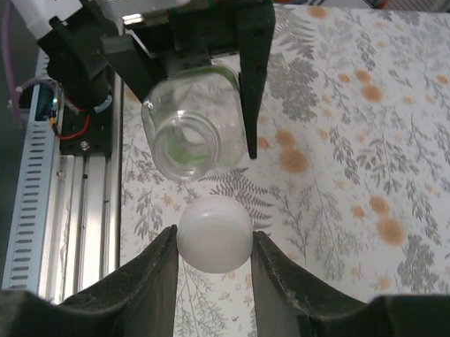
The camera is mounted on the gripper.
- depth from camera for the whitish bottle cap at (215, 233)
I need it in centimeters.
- 14.1 cm
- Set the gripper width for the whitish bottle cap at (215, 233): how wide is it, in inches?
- 1.2 in
